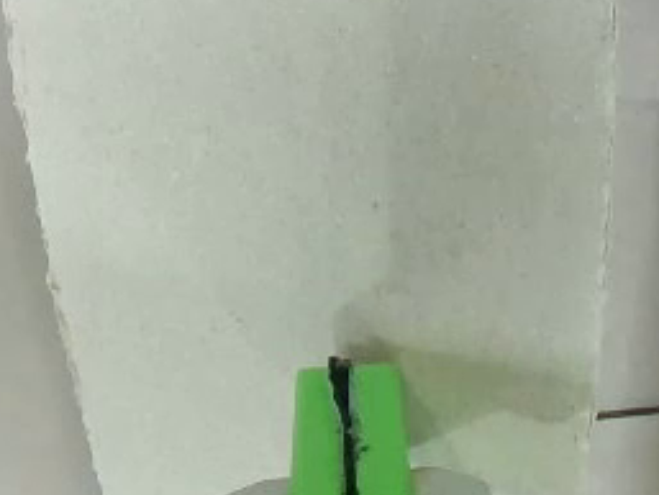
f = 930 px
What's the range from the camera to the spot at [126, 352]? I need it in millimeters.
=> Approximately 174 mm.
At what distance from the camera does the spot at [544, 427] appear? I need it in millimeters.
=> Approximately 149 mm.
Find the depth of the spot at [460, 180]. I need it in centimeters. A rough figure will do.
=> Approximately 14 cm.
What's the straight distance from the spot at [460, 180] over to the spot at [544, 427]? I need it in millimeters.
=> Approximately 44 mm.
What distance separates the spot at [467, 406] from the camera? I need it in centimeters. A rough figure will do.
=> Approximately 15 cm.
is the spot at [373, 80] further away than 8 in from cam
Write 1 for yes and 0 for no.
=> 0
